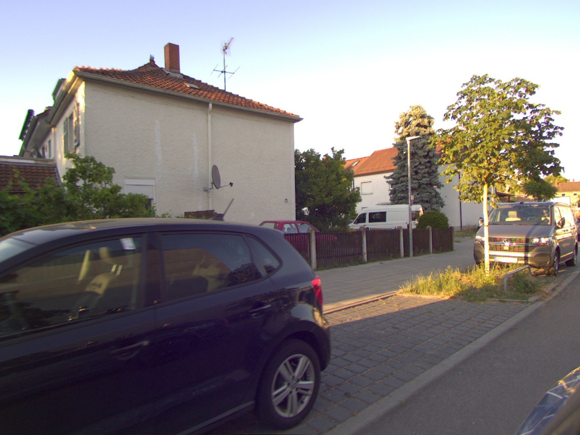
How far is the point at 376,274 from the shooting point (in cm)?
940

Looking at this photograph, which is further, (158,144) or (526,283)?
(158,144)

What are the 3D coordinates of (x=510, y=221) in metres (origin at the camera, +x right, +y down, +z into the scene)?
(6.14, 0.11, 10.42)

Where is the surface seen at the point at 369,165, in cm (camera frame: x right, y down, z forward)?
(847, -537, 3903)

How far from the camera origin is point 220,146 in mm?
13509

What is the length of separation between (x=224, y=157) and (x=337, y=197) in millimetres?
5770

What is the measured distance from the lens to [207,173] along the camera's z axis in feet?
43.0

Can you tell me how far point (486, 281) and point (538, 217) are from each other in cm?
384

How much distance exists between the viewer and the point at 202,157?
13026 millimetres

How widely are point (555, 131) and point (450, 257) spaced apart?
657cm

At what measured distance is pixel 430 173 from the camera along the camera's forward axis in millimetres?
28383

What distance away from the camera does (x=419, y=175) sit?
28.1 meters

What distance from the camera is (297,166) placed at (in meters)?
18.4

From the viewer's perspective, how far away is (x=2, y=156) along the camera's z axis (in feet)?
44.6

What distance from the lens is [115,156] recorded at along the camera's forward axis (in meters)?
11.0

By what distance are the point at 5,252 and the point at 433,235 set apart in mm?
16471

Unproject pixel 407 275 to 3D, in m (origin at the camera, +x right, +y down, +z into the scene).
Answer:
(2.96, 1.41, 9.33)

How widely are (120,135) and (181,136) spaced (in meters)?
2.07

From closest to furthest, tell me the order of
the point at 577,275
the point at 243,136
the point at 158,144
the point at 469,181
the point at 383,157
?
the point at 469,181, the point at 577,275, the point at 158,144, the point at 243,136, the point at 383,157

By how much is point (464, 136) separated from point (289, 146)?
8.97 meters

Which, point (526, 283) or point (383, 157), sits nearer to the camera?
point (526, 283)

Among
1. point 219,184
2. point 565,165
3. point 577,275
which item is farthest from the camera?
point 219,184

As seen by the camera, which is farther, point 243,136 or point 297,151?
point 297,151
